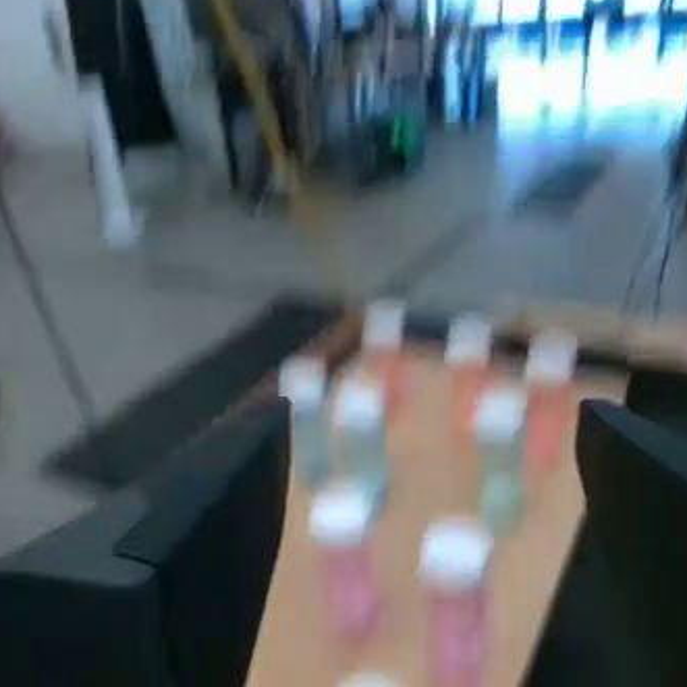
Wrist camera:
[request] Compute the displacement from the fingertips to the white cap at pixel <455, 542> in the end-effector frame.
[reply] 2.4 cm to the right / 11.4 cm down / 11.8 cm forward
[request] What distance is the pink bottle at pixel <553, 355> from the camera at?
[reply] about 38.7 cm
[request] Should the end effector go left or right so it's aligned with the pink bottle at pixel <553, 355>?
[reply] right
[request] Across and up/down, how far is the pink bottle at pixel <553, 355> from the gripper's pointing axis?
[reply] 9.6 cm to the right / 9.6 cm down
